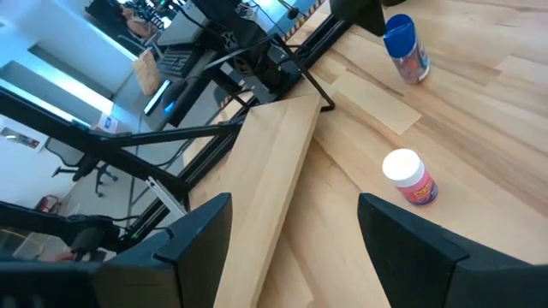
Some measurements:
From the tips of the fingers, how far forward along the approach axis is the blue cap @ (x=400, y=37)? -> roughly 307 millimetres
